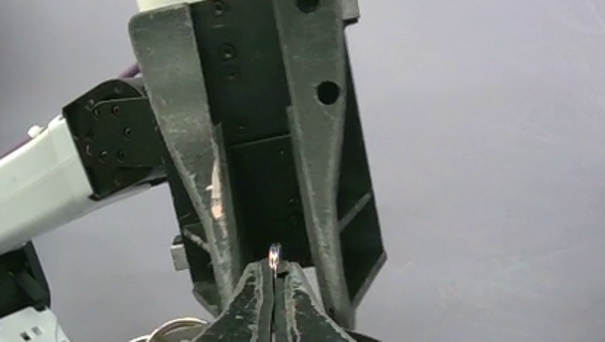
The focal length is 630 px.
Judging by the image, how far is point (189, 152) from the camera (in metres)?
0.197

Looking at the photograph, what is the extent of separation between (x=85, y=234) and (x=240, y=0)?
550 millimetres

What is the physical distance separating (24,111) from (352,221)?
565 millimetres

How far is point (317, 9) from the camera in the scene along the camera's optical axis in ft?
0.685

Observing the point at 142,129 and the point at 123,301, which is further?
the point at 123,301

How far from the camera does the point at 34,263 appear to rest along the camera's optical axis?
496 millimetres

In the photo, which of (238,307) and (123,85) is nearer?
(238,307)

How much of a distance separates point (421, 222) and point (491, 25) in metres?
0.225

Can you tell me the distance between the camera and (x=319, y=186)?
18.8 centimetres

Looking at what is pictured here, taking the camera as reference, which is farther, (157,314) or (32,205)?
(157,314)

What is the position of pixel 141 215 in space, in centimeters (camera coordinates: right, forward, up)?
(-18.0, 69.8, -5.0)

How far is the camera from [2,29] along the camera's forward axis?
67.0cm

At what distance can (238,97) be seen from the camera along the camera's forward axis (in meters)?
0.220

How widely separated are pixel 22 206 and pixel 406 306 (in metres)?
0.462

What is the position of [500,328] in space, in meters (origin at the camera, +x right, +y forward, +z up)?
(0.229, 0.729, -0.182)

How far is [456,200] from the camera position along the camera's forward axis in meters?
0.710

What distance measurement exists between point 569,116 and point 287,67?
57.8 cm

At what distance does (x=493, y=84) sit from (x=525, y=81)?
35mm

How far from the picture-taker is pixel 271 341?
0.317 feet

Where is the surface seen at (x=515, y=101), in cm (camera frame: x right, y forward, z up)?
(23.0, 69.8, 7.5)

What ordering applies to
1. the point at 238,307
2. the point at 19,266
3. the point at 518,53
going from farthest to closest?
the point at 518,53 → the point at 19,266 → the point at 238,307

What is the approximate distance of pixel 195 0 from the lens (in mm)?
217

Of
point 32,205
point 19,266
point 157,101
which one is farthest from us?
point 19,266
